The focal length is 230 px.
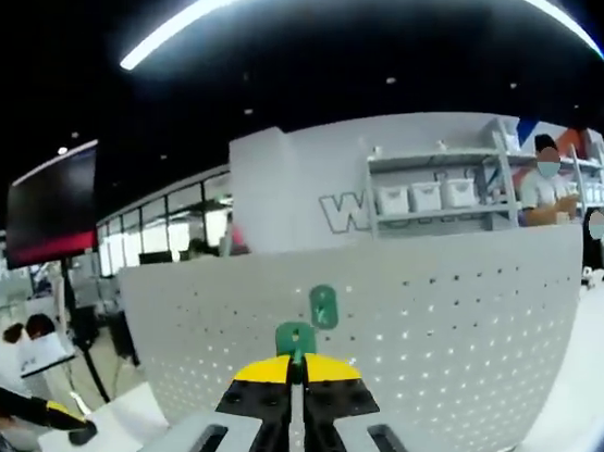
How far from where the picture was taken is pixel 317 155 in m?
2.826

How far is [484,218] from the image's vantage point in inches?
82.96

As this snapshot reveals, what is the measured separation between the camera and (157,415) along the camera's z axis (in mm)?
324

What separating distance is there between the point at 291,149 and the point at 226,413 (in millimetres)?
3065

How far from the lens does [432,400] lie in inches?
6.66

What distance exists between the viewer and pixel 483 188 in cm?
213.4

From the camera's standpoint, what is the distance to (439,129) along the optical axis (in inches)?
91.62

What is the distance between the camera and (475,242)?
0.170 m

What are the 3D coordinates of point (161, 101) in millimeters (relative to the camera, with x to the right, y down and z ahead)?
(-1496, -1405, 1901)

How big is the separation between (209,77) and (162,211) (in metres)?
3.278

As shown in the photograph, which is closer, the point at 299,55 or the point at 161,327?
the point at 161,327

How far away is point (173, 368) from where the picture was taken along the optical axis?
0.273 metres

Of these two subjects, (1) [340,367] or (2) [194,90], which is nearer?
(1) [340,367]

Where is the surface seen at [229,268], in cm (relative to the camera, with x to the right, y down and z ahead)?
(-7.9, 4.6, 23.9)

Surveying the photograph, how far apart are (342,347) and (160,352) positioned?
29.5 cm

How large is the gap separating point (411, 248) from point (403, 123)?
2886 mm

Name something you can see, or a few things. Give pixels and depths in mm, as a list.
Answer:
- mounted hook [322,305]: 209 mm

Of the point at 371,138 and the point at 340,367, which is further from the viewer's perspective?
the point at 371,138
